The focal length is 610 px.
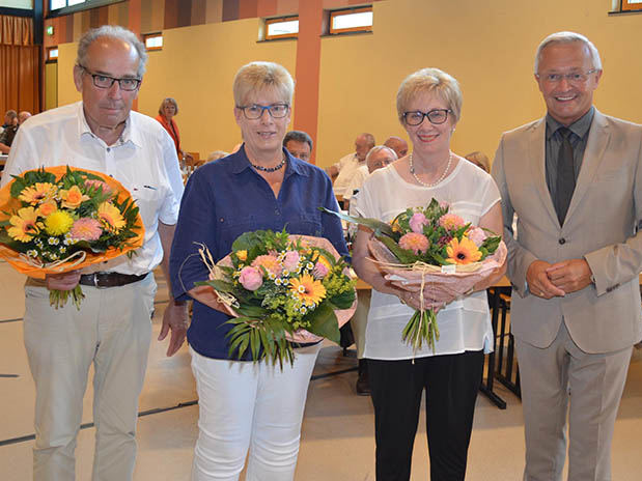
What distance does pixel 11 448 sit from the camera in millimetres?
3175

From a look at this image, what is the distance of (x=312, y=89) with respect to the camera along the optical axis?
11.0m

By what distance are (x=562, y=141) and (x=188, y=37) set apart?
42.6 ft

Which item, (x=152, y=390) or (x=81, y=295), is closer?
(x=81, y=295)

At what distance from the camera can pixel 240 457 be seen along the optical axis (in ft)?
6.58

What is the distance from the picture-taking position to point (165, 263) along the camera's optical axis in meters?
2.47

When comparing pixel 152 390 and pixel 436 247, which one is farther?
pixel 152 390

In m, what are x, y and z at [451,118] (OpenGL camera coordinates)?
(0.46, 0.43, -2.14)

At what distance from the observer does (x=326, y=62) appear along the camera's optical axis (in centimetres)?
1065

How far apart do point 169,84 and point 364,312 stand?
12.4 m

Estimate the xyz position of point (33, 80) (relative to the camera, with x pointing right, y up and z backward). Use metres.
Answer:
(-9.85, 5.50, -21.12)

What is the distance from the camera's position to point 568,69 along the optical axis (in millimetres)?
2208

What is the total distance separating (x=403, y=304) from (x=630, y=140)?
102 cm

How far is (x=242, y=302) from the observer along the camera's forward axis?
174cm

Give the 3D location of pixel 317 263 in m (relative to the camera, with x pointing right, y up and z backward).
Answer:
(-0.01, -0.07, -1.74)

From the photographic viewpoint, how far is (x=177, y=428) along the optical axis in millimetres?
3492

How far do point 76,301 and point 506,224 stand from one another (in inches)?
65.2

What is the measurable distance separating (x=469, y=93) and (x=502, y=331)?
497cm

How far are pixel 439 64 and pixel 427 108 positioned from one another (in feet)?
23.8

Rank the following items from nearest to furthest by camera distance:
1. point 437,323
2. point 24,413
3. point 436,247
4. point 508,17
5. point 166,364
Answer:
point 436,247
point 437,323
point 24,413
point 166,364
point 508,17

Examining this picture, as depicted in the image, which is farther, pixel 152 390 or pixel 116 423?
pixel 152 390

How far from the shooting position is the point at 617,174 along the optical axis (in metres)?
2.21

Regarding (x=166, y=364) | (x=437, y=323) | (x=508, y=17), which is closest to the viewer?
(x=437, y=323)
